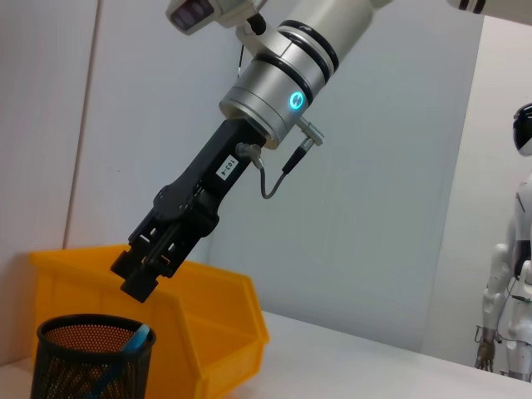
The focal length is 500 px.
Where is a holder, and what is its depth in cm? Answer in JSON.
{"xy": [91, 357], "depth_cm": 33.0}
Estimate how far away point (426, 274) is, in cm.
81.3
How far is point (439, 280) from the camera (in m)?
2.264
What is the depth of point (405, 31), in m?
0.829
